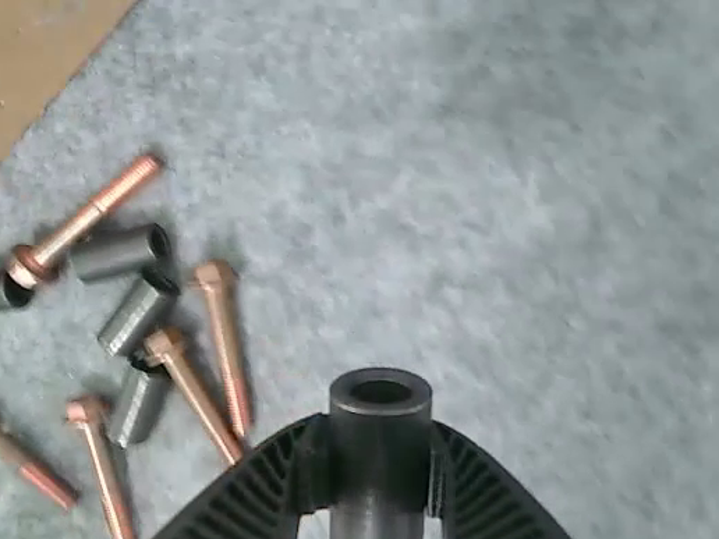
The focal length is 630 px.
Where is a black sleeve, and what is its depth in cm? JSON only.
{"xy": [381, 479], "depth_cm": 12.1}
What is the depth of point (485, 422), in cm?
26.3
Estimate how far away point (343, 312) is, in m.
0.259
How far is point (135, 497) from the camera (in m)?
0.283
